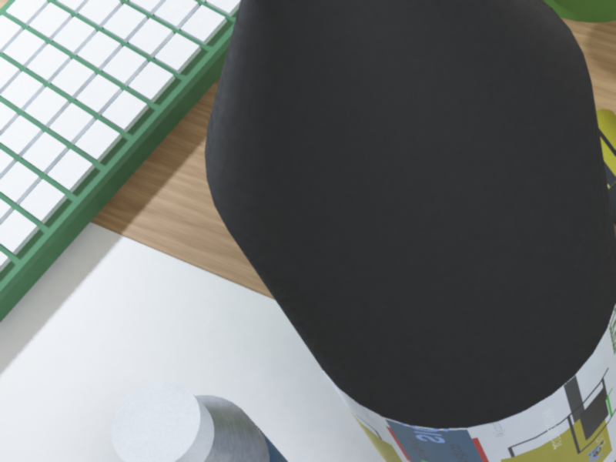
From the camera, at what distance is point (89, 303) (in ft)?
1.87

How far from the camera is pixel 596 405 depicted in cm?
34.9

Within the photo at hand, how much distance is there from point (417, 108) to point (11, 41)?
1.447ft

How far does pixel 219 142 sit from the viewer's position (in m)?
0.27

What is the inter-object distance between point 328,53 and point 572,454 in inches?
6.88

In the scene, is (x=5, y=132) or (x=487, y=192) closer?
(x=487, y=192)

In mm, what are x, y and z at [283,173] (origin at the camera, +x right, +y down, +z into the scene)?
(-5, -11, 254)

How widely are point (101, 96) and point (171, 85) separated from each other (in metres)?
0.03

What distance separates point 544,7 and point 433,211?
2.32 inches

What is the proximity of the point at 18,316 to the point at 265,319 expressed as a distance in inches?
4.67

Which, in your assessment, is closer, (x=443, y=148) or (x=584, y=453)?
(x=443, y=148)

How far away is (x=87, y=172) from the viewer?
23.02 inches

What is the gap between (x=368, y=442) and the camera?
499 millimetres

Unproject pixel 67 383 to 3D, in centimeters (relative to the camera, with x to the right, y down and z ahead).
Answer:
(-10.4, 6.6, 55.1)

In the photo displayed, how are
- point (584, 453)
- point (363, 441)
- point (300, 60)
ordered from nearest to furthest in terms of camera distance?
point (300, 60)
point (584, 453)
point (363, 441)

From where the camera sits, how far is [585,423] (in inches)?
13.81

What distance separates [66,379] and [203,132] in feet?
0.43

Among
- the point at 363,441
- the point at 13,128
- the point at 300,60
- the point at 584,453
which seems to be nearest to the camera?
the point at 300,60

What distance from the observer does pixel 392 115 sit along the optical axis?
0.788 feet

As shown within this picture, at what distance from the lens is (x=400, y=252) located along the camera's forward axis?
25.5cm

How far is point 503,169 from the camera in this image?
0.827 feet

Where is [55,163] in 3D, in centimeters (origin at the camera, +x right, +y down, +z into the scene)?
(-11.8, -3.1, 59.4)

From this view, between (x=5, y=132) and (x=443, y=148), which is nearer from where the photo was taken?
(x=443, y=148)
